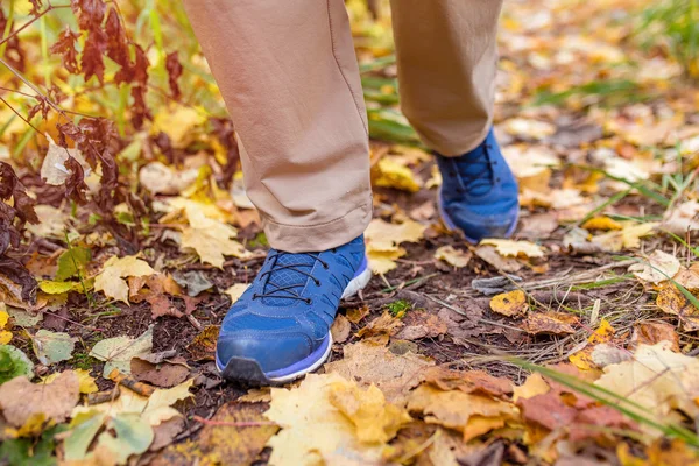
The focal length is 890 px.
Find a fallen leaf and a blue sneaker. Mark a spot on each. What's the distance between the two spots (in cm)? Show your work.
Fallen leaf: at (380, 368), depth ≈ 101.8 cm
Blue sneaker: at (289, 315), depth ≈ 102.7 cm
Gap across the image ≈ 12.1 cm
Depth gap = 102.7 − 101.8 = 0.9 cm
Straight-line distance = √(gap across the image² + depth gap²) = √(12.1² + 0.9²) = 12.1 cm
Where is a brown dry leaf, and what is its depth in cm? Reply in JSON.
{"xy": [460, 410], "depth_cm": 91.9}
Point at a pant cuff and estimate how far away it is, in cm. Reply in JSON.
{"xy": [318, 232], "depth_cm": 107.0}
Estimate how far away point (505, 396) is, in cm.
93.6
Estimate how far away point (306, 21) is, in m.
0.96
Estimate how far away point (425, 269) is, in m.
1.27
